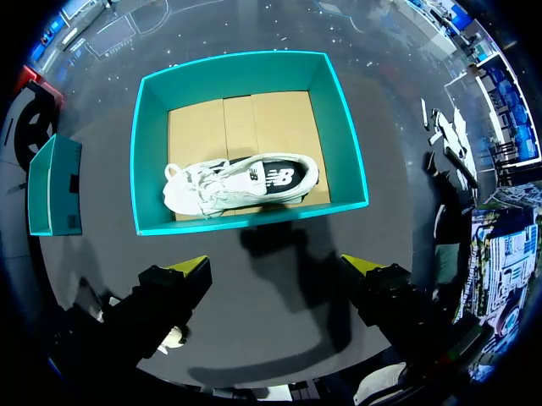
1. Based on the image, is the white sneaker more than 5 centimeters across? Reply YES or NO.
YES
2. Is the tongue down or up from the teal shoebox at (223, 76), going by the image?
down
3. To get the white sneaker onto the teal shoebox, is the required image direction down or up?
up
